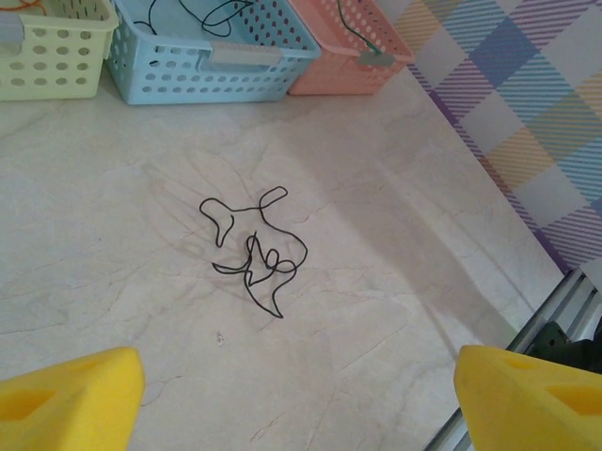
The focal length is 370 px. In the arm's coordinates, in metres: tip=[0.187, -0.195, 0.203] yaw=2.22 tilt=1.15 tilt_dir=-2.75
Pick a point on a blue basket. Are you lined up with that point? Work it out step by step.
Blue basket: at (182, 65)
Going straight down, the gripper lands at: (148, 440)
Error right in the image ~ -0.046 m (measured parallel to the ground, though from here the point appears right of the landing spot)
Error up in the image ~ 0.282 m
Image right, in the arm's axes = (cos(yaw), sin(yaw)) = (cos(2.22), sin(2.22)) = (-0.605, 0.797)
Image up, in the arm's axes = (-sin(yaw), cos(yaw)) = (-0.797, -0.605)
Move = error right * image right + error up * image up = -0.046 * (-0.605, 0.797) + 0.282 * (-0.797, -0.605) = (-0.197, -0.207) m
Target = tip + move = (0.187, -0.195) + (-0.197, -0.207) = (-0.010, -0.402) m
Length of the move = sqrt((-0.197)**2 + (-0.207)**2) = 0.286 m
Lined up (within 0.02 m)? 0.286 >= 0.02, so no
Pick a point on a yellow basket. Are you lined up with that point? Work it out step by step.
Yellow basket: at (53, 52)
Going straight down, the gripper lands at: (148, 440)
Error right in the image ~ -0.131 m
Error up in the image ~ 0.234 m
Image right, in the arm's axes = (cos(yaw), sin(yaw)) = (cos(2.22), sin(2.22)) = (-0.605, 0.797)
Image up, in the arm's axes = (-sin(yaw), cos(yaw)) = (-0.797, -0.605)
Move = error right * image right + error up * image up = -0.131 * (-0.605, 0.797) + 0.234 * (-0.797, -0.605) = (-0.107, -0.246) m
Target = tip + move = (0.187, -0.195) + (-0.107, -0.246) = (0.080, -0.441) m
Length of the move = sqrt((-0.107)**2 + (-0.246)**2) = 0.268 m
Lined up (within 0.02 m)? 0.268 >= 0.02, so no
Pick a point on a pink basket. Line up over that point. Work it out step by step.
Pink basket: at (337, 72)
Going straight down, the gripper lands at: (148, 440)
Error right in the image ~ 0.130 m
Error up in the image ~ 0.411 m
Image right, in the arm's axes = (cos(yaw), sin(yaw)) = (cos(2.22), sin(2.22)) = (-0.605, 0.797)
Image up, in the arm's axes = (-sin(yaw), cos(yaw)) = (-0.797, -0.605)
Move = error right * image right + error up * image up = 0.130 * (-0.605, 0.797) + 0.411 * (-0.797, -0.605) = (-0.406, -0.145) m
Target = tip + move = (0.187, -0.195) + (-0.406, -0.145) = (-0.219, -0.340) m
Length of the move = sqrt((-0.406)**2 + (-0.145)**2) = 0.431 m
Lined up to begin with (within 0.02 m)? 0.431 >= 0.02, so no
